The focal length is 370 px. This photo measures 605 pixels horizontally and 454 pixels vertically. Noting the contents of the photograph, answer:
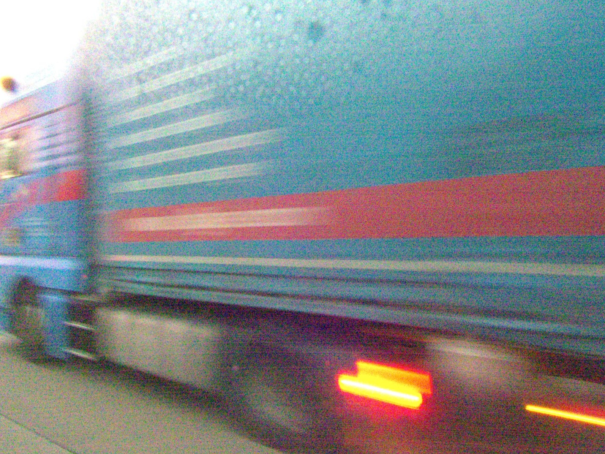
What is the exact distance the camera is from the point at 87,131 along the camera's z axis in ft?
12.4

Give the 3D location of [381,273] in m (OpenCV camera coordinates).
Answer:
(0.45, 0.26, 2.15)

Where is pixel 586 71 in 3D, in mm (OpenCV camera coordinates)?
(1262, -660, 1710)

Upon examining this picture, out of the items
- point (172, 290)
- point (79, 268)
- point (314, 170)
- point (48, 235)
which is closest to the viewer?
point (314, 170)

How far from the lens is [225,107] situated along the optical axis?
9.16ft

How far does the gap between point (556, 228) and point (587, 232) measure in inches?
4.4

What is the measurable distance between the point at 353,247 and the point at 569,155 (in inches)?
44.2

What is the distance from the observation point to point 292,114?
250 centimetres

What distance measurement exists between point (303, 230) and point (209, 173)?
36.9 inches

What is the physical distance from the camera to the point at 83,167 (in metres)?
3.78

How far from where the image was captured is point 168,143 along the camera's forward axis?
3.08 meters

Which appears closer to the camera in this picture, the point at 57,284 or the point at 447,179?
the point at 447,179

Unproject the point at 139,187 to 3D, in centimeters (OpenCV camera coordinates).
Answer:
(-147, -34, 334)

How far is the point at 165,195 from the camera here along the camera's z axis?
3.09 meters

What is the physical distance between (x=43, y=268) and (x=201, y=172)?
2663 millimetres

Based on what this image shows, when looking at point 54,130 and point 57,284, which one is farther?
point 54,130

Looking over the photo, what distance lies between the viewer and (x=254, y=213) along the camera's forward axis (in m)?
2.62

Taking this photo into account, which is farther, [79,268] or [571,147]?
[79,268]

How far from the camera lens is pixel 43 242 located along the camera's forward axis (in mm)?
4206

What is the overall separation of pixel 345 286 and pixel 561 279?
1.06m

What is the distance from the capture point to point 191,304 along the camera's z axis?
11.2 feet

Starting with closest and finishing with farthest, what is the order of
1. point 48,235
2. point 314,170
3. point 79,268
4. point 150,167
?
point 314,170, point 150,167, point 79,268, point 48,235

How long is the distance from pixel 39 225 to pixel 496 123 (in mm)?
4680
